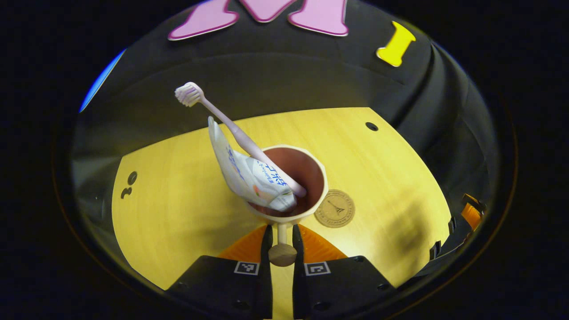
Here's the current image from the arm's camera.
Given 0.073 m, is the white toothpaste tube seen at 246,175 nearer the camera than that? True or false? False
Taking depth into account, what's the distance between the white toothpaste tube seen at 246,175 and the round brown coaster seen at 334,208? Approx. 0.235 m
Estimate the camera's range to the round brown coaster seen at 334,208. Approx. 0.265 m
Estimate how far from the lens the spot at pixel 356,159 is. Approx. 0.348 m
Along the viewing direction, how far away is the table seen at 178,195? Approx. 0.253 m
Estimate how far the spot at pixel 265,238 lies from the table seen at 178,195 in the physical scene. Approx. 0.271 m
